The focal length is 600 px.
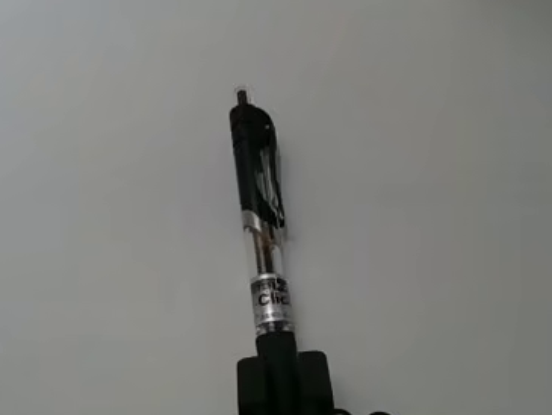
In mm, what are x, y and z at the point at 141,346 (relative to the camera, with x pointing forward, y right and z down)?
(179, -40, 41)

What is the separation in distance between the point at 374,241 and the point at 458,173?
0.120 ft

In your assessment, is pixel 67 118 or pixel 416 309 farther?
pixel 67 118

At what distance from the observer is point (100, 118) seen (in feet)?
0.70

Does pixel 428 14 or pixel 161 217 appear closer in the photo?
pixel 161 217

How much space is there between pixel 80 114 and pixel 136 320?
0.266ft

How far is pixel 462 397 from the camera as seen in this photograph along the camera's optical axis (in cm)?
16.7

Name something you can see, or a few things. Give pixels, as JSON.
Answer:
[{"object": "pen", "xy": [260, 211]}]

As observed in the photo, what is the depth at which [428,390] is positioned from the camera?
0.553 ft

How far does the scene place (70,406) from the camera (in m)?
0.17

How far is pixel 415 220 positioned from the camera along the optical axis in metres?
0.19

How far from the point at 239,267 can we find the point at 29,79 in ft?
0.37

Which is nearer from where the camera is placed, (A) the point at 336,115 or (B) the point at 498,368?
(B) the point at 498,368

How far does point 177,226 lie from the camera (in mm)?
194

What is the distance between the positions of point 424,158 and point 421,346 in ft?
0.20

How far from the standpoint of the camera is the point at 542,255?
7.13 inches

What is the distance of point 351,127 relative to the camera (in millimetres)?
204

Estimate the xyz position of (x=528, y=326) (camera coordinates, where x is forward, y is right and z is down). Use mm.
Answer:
(173, 72, 34)
